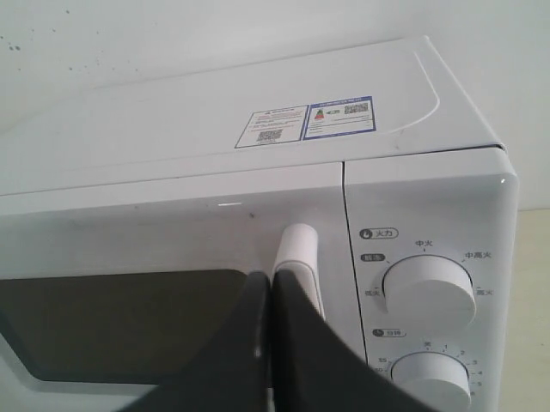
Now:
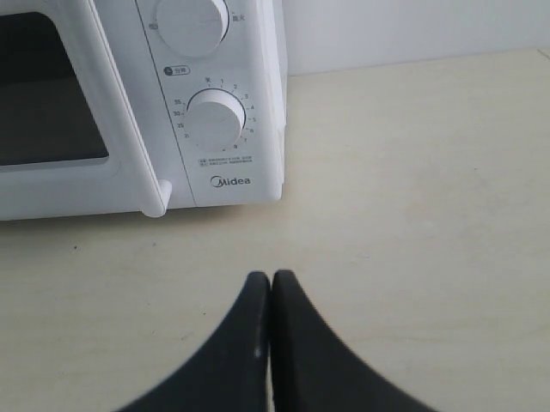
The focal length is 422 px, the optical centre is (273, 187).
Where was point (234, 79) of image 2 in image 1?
[463, 346]
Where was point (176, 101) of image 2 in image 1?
[381, 359]
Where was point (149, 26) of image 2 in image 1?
[366, 292]
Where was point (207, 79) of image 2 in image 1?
[426, 343]
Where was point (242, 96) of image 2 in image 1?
[469, 362]
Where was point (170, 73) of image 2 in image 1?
[380, 334]
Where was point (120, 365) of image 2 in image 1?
out of view
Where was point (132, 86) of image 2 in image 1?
hidden
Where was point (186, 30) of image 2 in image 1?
[420, 312]
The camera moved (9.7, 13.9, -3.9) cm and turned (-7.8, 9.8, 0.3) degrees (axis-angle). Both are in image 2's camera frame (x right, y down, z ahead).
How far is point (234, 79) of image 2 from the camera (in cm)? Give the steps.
In image 1: (463, 346)
Lens distortion: small
Corrected for the turn = (463, 346) rotated by (7.8, -9.8, -0.3) degrees = (377, 275)
Shift in y = 275 - 79 = 196 px
Pixels from centre = 275 - 187 = 88 px
Depth = (focal length · move down - pixels from centre · move ahead) / shift = (422 · 13.9 - 88 · (-3.9)) / 196 = (5865.8 - (-343.2)) / 196 = 6209 / 196 = 31.7 cm
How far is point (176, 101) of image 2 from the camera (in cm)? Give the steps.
In image 1: (381, 359)
Lens distortion: small
Corrected for the turn = (381, 359) rotated by (7.8, -9.8, -0.3) degrees = (304, 291)
Shift in y = 291 - 101 = 190 px
Pixels from centre = 291 - 187 = 104 px
Depth = (focal length · move down - pixels from centre · move ahead) / shift = (422 · 13.9 - 104 · (-3.9)) / 190 = (5865.8 - (-405.6)) / 190 = 6271.4 / 190 = 33.0 cm
